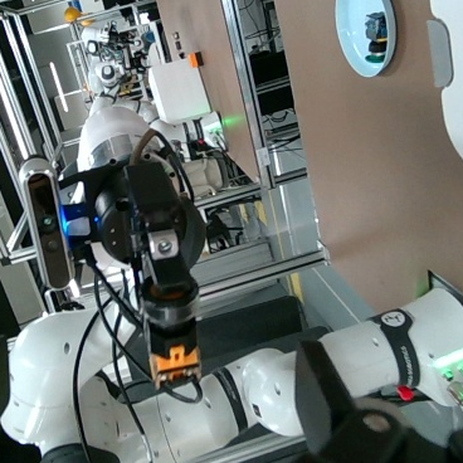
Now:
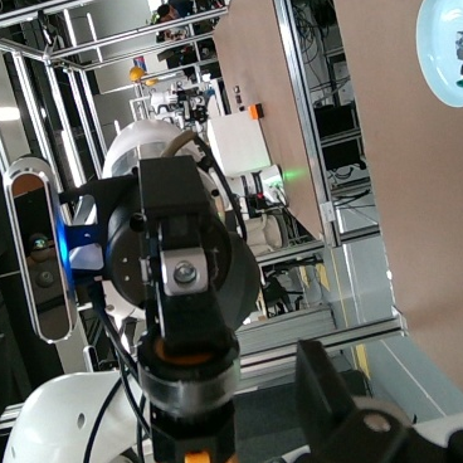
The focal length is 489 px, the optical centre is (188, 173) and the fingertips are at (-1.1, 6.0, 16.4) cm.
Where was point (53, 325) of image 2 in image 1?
[58, 278]
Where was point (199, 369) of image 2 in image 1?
[176, 301]
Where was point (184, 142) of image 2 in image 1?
[148, 139]
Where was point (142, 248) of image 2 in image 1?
[125, 222]
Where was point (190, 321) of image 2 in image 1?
[170, 274]
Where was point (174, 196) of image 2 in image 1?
[155, 197]
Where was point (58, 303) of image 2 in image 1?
[61, 262]
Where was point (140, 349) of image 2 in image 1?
[141, 291]
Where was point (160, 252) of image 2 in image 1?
[147, 232]
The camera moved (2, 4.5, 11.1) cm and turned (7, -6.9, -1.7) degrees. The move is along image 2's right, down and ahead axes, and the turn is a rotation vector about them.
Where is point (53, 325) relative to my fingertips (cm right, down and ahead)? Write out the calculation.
Same point in image 1: (58, 278)
Lens distortion: small
With the camera's turn undone = (58, 278) rotated by (-7, 6.9, 1.7) degrees = (112, 336)
Parallax in x = 112 − 53 = 59 px
Pixels from centre = 112 − 188 = -76 px
Depth = (focal length × move right − pixels from centre × move ahead) ÷ parallax = (489 × 2 − (-76) × 11.1) ÷ 59 = (978 − (-843.6)) ÷ 59 = 1821.6 ÷ 59 = 30.9 cm
Right of the camera = (x − centre x) × depth ÷ focal length = (53 − 188) × 30.9 ÷ 489 = -8.5 cm
Down from the camera = (y − centre y) × depth ÷ focal length = (325 − 173) × 30.9 ÷ 489 = 9.6 cm
From the fingertips = (right, down, depth) − fingertips = (-8.5, 9.6, 30.9) − (-1.1, 6.0, 16.4) = (-7.4, 3.6, 14.5) cm
Between the fingers? no
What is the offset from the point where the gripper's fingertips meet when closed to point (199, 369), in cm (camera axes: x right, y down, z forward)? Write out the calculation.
Same point in image 1: (176, 301)
Lens distortion: small
With the camera's turn undone = (176, 301) rotated by (-7, 6.9, 1.7) degrees = (231, 368)
Parallax in x = 231 − 199 = 32 px
Pixels from centre = 231 − 188 = 43 px
Depth = (focal length × move right − pixels from centre × move ahead) ÷ parallax = (489 × 2 − 43 × 11.1) ÷ 32 = (978 − 477.3) ÷ 32 = 500.7 ÷ 32 = 15.6 cm
Right of the camera = (x − centre x) × depth ÷ focal length = (199 − 188) × 15.6 ÷ 489 = 0.4 cm
Down from the camera = (y − centre y) × depth ÷ focal length = (369 − 173) × 15.6 ÷ 489 = 6.3 cm
From the fingertips = (right, down, depth) − fingertips = (0.4, 6.3, 15.6) − (-1.1, 6.0, 16.4) = (1.5, 0.3, -0.8) cm
Between the fingers? yes
